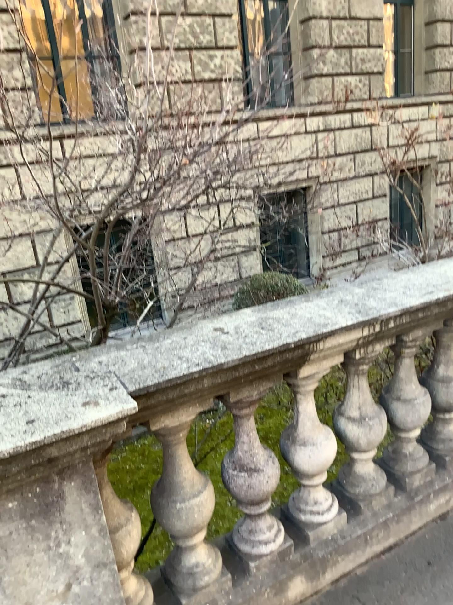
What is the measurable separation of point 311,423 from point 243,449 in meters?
0.27

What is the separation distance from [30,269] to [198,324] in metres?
0.64

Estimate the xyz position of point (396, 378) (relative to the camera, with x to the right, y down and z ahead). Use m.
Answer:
(0.68, 0.33, 1.99)

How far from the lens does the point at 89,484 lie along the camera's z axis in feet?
4.03

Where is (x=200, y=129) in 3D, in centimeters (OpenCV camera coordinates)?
(-9, -63, 189)

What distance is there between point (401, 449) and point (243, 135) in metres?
1.45

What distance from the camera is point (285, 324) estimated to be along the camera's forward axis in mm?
1519

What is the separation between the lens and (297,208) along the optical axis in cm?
236

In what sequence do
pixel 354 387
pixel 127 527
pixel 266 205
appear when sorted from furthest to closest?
pixel 266 205 → pixel 354 387 → pixel 127 527

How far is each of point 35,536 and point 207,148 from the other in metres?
1.35

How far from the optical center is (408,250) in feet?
9.78

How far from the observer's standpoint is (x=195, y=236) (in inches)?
70.1

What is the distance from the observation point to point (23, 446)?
3.36 ft

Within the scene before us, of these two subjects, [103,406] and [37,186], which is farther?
[37,186]

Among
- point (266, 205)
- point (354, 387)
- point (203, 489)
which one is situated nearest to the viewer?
point (203, 489)

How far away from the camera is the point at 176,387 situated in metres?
1.32

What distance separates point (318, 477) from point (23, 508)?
108 cm

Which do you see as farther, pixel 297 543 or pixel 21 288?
pixel 21 288

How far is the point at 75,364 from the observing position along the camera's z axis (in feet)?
4.32

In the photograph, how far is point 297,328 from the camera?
4.88 ft

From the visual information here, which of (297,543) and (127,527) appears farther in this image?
(297,543)

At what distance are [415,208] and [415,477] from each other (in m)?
1.52

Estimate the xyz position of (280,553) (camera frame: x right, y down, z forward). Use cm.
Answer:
(19, 89, 174)
